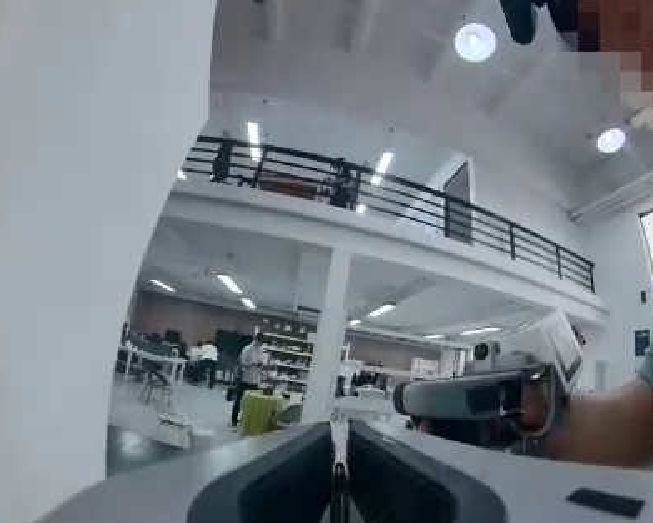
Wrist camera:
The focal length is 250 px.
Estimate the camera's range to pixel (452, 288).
approximately 3.32m
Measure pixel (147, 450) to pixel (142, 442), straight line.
approximately 0.18m
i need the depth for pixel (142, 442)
approximately 1.70m
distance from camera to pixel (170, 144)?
approximately 0.74m
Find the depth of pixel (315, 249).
approximately 2.89m
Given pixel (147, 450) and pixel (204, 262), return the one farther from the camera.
pixel (204, 262)
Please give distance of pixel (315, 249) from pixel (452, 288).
approximately 2.02m
